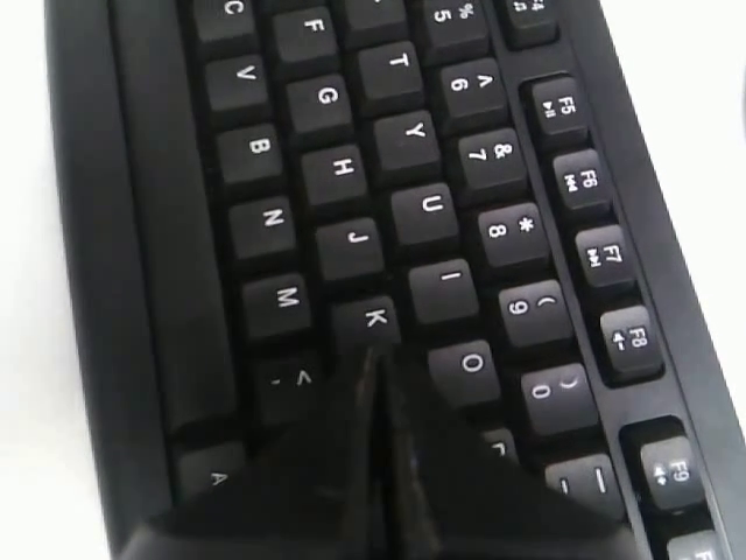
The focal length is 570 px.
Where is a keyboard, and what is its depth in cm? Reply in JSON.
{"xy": [322, 180], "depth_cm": 13.9}
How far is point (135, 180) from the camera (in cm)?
14.2
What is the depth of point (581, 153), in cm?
13.8
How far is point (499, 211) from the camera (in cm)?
13.6
